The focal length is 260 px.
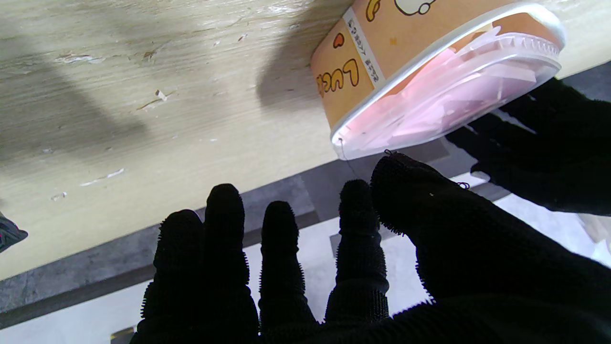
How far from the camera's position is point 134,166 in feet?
0.704

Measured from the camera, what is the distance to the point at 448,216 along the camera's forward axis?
6.8 cm

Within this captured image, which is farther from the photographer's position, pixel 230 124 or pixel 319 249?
pixel 319 249

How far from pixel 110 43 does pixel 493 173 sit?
300 millimetres

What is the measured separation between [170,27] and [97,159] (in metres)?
0.125

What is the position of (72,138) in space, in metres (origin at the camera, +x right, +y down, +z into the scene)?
(-0.133, -0.021, 0.153)

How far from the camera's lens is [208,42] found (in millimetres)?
127

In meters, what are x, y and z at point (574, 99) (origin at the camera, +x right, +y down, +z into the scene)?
(0.242, -0.064, 0.223)

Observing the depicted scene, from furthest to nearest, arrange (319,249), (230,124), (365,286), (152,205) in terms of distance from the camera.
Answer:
(319,249), (152,205), (230,124), (365,286)

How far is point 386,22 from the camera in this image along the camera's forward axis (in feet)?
0.390

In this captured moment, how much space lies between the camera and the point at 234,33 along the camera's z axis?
0.127 meters

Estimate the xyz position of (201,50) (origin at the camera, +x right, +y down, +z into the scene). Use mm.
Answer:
(-47, -61, 129)

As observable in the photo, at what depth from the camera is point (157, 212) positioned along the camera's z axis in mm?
368

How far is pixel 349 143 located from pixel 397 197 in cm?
6.1

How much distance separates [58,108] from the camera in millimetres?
128

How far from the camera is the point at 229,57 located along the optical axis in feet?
0.463

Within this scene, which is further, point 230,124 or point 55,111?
point 230,124

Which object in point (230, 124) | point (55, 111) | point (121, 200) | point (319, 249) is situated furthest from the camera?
point (319, 249)

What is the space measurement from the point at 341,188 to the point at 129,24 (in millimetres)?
423

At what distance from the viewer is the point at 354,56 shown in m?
0.133

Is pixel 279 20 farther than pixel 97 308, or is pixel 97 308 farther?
pixel 97 308

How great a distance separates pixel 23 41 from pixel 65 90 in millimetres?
29

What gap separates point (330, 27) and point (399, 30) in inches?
1.89
